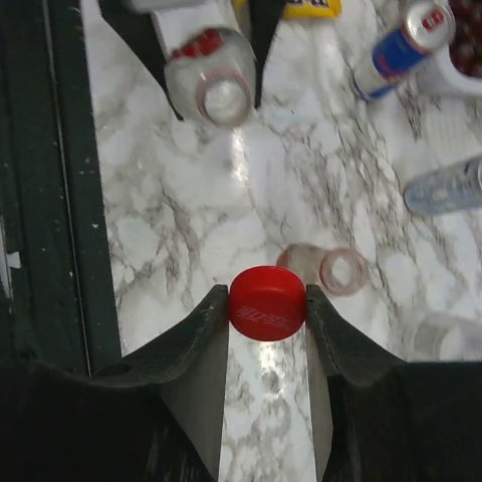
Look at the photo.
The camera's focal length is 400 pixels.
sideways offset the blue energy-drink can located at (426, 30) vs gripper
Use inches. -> right by 5.5 inches
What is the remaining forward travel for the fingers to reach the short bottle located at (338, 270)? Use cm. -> 11.1 centimetres
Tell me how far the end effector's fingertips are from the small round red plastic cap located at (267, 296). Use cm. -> 1.0 centimetres
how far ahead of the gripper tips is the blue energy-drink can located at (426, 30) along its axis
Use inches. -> 11.8 inches
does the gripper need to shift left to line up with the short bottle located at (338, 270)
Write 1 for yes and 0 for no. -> 0
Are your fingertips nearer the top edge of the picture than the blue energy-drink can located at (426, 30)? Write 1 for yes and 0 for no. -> 0
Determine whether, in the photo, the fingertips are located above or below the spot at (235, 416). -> above
